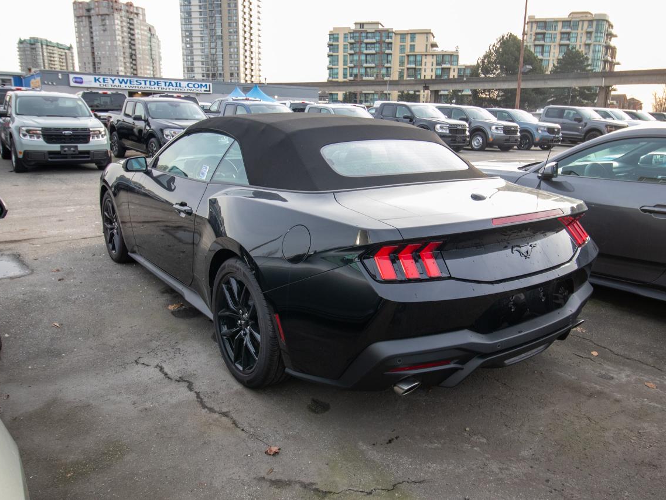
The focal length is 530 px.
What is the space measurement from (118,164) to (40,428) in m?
3.06

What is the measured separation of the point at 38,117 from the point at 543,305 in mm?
12487

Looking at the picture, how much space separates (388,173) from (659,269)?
2.43 metres

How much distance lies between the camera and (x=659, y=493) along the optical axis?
2.31 meters

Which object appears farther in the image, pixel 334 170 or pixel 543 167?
pixel 543 167

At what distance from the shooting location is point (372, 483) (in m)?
2.39

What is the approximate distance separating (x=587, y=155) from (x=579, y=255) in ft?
7.29

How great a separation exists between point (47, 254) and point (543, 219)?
5245 millimetres

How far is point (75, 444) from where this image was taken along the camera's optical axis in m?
2.68

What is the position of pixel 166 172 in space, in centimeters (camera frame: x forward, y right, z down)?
(426, -133, -62)

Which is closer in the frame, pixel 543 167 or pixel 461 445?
pixel 461 445

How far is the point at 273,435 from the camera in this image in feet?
9.03

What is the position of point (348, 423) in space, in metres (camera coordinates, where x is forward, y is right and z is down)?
(2.89, 0.09, 0.95)

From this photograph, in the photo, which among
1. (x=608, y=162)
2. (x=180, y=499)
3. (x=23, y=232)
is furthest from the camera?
(x=23, y=232)

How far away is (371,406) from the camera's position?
3058 mm

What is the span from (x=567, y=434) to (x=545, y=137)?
22.7m

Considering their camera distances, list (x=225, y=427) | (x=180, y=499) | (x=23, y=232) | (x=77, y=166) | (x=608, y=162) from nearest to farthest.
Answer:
(x=180, y=499) → (x=225, y=427) → (x=608, y=162) → (x=23, y=232) → (x=77, y=166)

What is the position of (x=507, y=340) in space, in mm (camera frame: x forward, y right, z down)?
(2560, 853, 440)

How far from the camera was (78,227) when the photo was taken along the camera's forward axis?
282 inches

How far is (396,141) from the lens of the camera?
3.65 m

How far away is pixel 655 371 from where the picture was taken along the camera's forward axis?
3.46 meters

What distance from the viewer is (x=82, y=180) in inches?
451

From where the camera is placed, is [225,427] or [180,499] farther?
[225,427]
